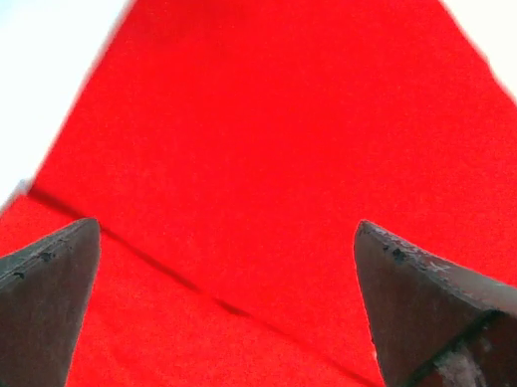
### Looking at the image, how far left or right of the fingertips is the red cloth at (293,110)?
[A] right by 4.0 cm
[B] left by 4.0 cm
[A] right by 4.0 cm

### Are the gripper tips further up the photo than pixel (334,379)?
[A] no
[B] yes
[B] yes

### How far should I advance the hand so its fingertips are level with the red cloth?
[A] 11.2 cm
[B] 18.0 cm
[A] 11.2 cm

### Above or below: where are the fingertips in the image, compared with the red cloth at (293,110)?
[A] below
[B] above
[A] below

